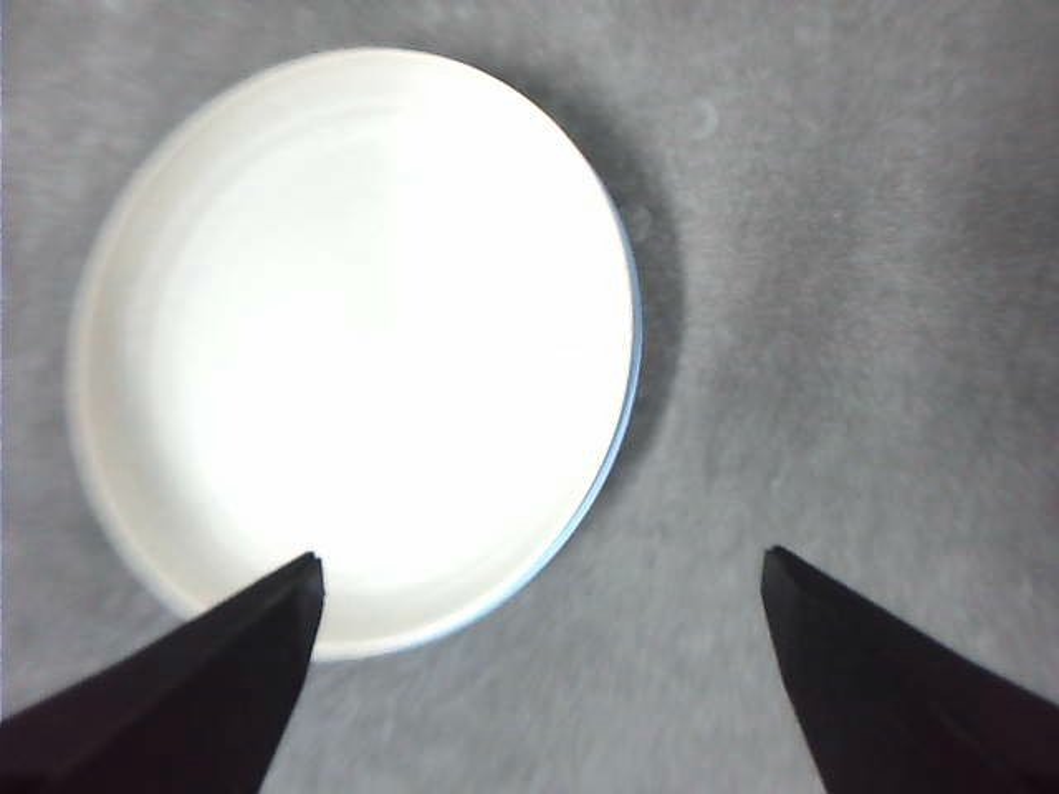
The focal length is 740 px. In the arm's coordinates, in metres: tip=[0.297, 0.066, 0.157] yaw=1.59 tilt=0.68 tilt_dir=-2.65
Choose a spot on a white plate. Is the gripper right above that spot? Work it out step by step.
White plate: pixel (356, 339)
Where the gripper would land: (677, 571)
Error right in the picture ≈ -0.115 m
Error up in the picture ≈ 0.083 m
Picture right, in the arm's axes = (cos(yaw), sin(yaw)) = (cos(1.59), sin(1.59)) = (-0.019, 1.000)
Picture up, in the arm's axes = (-sin(yaw), cos(yaw)) = (-1.000, -0.019)
Move = error right * picture right + error up * picture up = -0.115 * (-0.019, 1.000) + 0.083 * (-1.000, -0.019) = (-0.081, -0.117) m
Target = tip + move = (0.297, 0.066) + (-0.081, -0.117) = (0.216, -0.051) m
Distance to move = sqrt((-0.081)^2 + (-0.117)^2) = 0.142 m
Lined up (within 0.02 m)? 0.142 >= 0.02, so no
